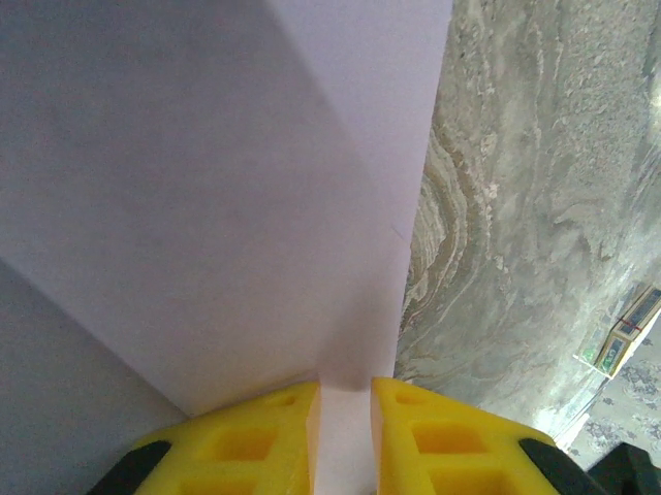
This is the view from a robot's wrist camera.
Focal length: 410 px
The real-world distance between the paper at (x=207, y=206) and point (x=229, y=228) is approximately 0.5 cm.
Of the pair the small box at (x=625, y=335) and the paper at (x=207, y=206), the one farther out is the small box.
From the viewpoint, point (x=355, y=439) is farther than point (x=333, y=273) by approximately 3.8 cm.
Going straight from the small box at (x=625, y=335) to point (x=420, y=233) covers 38.5 cm.
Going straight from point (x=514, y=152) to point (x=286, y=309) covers 7.2 cm.
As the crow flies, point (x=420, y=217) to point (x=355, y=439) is 6.9 cm.
